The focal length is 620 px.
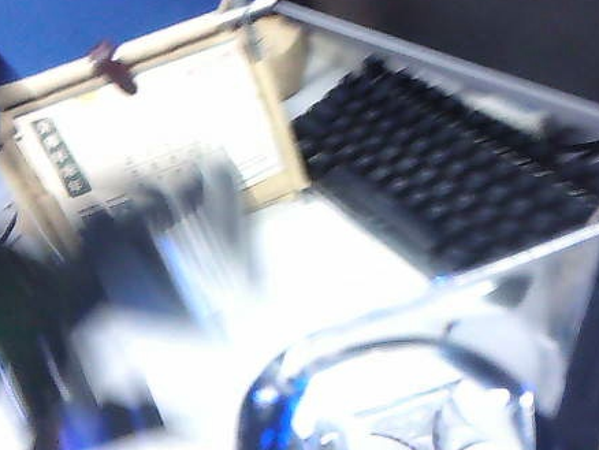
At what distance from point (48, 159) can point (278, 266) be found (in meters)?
0.181

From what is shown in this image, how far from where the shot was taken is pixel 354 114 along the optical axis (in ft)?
1.730

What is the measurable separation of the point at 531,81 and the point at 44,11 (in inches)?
17.81

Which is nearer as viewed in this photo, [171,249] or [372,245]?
[171,249]

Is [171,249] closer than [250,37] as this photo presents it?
Yes

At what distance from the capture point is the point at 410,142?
1.604 feet

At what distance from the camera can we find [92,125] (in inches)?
17.69

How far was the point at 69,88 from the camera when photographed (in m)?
0.436

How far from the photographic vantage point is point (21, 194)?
45.9 centimetres

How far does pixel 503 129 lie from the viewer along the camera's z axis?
469 millimetres

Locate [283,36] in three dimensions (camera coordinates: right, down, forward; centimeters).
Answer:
(-1.6, -18.7, 61.3)

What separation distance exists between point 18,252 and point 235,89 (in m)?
0.251

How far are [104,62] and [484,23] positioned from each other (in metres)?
0.253

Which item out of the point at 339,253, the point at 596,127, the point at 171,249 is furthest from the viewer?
the point at 339,253

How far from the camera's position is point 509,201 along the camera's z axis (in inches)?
16.86

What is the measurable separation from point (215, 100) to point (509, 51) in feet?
0.707

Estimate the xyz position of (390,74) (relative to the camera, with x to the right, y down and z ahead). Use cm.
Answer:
(8.1, -13.5, 54.6)

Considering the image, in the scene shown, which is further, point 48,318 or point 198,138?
point 198,138

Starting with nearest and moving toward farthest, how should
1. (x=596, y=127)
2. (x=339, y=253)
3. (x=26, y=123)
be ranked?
1. (x=596, y=127)
2. (x=26, y=123)
3. (x=339, y=253)

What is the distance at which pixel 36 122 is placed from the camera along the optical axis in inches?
17.38

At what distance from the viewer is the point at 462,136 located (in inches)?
18.79

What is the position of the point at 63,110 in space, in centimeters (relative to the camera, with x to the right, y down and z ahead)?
(-16.1, -7.9, 44.1)

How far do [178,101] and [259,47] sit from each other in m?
0.073
